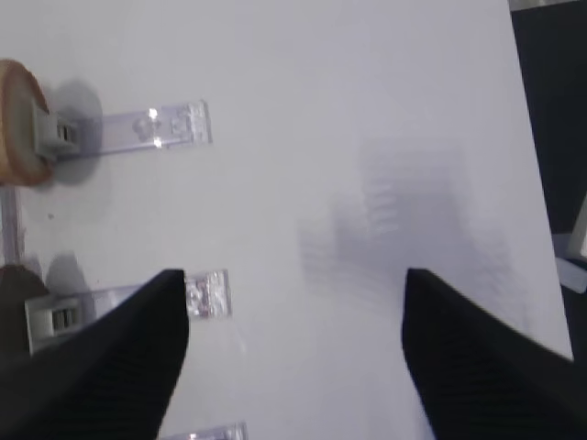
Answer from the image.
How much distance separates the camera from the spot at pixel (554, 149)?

approximately 419 millimetres

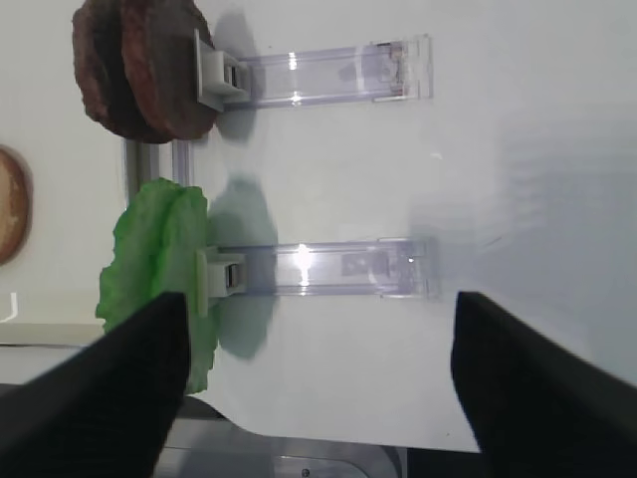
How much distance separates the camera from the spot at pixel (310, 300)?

approximately 325 millimetres

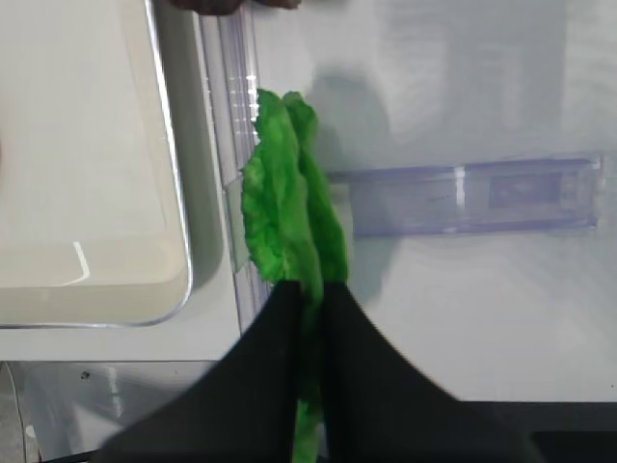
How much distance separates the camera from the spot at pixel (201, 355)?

approximately 265 millimetres

